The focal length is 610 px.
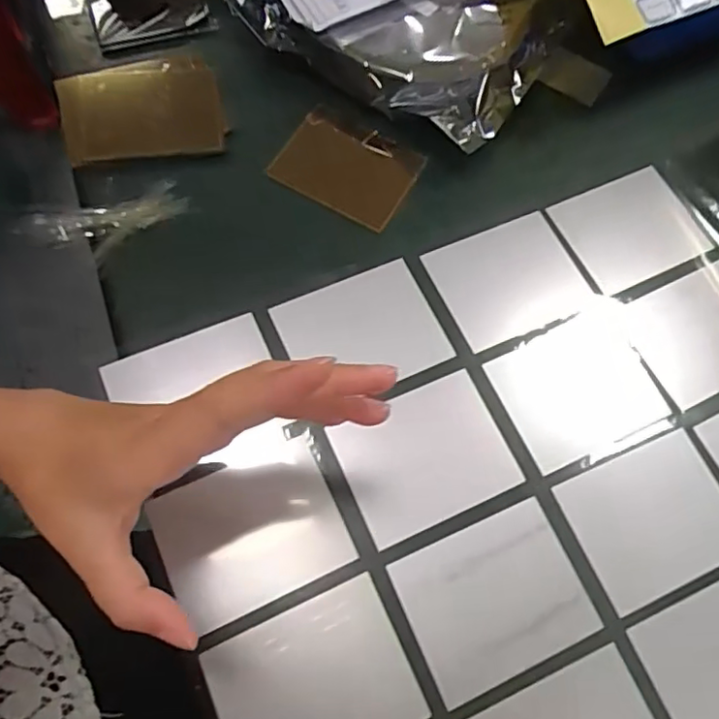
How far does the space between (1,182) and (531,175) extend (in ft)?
4.326

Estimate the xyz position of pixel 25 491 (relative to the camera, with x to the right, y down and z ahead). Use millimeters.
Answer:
(-140, 55, 255)

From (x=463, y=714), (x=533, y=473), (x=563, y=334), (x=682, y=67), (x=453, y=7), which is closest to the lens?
(x=463, y=714)

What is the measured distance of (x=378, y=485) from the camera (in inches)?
14.40

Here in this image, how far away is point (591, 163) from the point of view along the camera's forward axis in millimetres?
464

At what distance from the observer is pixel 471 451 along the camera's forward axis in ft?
1.233

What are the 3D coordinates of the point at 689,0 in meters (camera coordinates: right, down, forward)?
(0.232, -0.252, 0.427)

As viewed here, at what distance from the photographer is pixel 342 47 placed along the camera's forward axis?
43.7cm

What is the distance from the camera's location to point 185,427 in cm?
22.0

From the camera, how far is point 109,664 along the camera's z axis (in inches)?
16.31

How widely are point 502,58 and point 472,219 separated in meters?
0.122

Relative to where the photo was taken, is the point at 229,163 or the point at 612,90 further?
the point at 612,90

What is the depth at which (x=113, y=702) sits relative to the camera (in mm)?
402

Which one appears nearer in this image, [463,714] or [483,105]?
[463,714]

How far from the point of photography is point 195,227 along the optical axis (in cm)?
42.6

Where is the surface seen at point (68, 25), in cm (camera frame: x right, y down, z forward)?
(-22.9, -26.2, 47.7)

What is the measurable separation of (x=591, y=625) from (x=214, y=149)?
1.296 feet

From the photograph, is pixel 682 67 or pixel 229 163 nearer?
pixel 229 163

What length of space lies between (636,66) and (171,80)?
375 mm

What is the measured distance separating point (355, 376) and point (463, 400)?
0.163 meters

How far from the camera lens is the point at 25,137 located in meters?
1.297

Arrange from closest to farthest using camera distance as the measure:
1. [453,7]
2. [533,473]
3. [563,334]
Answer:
[533,473], [563,334], [453,7]

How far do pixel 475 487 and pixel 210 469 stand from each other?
0.521 feet
